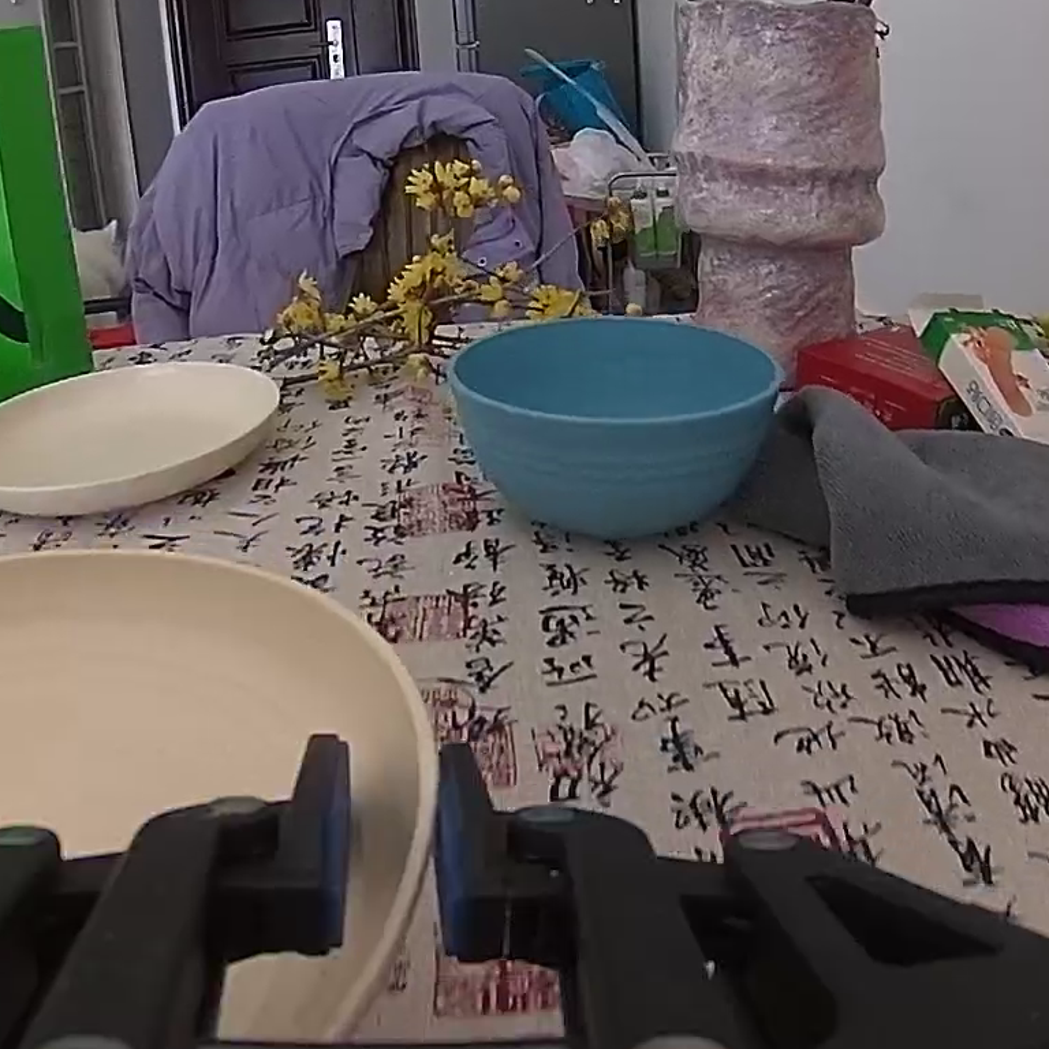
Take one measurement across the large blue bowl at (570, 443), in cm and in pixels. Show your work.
Actual size ~ 12.7 cm
Edge pixels: (462, 428), (768, 428)
Apparent size = 768 - 462 = 306 px
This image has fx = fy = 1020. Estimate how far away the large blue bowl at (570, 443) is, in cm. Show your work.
Depth = focal length * actual size / apparent size = 1020 * 12.7 / 306 = 42.3 cm
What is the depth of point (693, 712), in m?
0.330
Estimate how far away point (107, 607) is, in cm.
20.8
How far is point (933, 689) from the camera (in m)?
0.321
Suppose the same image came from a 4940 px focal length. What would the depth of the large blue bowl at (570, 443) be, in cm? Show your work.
Depth = focal length * actual size / apparent size = 4940 * 12.7 / 306 = 205.0 cm
